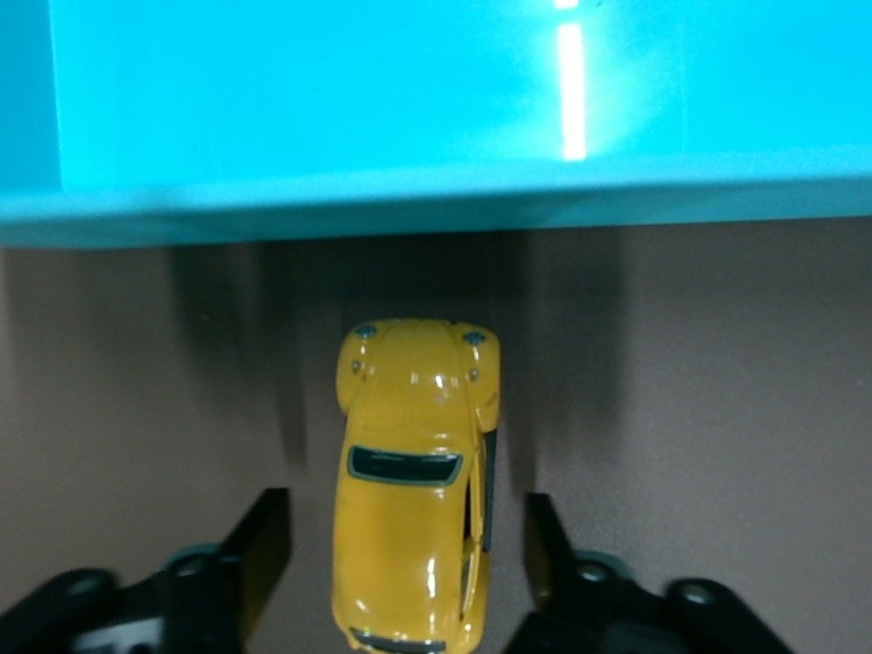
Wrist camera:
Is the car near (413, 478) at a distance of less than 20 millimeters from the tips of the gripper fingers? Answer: No
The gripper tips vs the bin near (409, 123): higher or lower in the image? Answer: Lower
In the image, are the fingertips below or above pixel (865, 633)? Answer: Above
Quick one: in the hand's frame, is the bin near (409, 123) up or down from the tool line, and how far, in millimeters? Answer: up: 127
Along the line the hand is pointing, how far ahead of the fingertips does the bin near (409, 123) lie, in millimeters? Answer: 10
